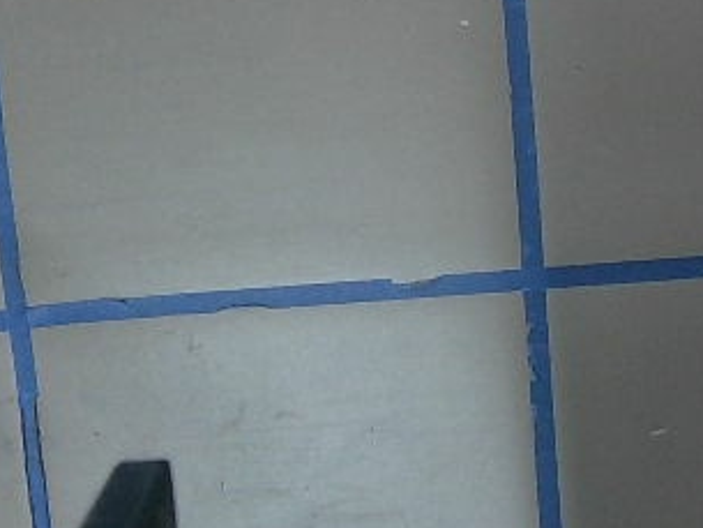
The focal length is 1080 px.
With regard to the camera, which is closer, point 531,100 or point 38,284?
point 531,100

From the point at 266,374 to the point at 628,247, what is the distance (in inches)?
6.77

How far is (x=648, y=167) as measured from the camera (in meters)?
0.460

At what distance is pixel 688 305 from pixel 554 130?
97 mm

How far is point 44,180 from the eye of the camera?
496 mm

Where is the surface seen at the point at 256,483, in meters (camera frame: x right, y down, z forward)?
(-0.043, 0.100, 0.504)

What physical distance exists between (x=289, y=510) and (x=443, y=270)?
133 mm

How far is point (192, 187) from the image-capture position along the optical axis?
1.601 feet

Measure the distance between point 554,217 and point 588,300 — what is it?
0.040 metres

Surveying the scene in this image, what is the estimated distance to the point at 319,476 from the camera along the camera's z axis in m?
0.500

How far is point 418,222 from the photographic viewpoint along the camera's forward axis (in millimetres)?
477

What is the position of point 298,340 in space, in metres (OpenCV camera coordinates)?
(-0.024, 0.034, 0.492)

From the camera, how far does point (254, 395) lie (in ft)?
1.634

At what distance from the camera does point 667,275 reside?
0.466m

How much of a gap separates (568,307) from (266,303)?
13.5cm

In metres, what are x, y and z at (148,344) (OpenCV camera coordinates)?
(-0.092, 0.037, 0.501)

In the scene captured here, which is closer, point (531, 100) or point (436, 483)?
point (531, 100)

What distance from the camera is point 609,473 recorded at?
482 mm

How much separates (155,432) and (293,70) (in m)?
0.178

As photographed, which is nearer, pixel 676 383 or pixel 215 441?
pixel 676 383

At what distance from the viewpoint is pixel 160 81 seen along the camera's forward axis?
19.02 inches
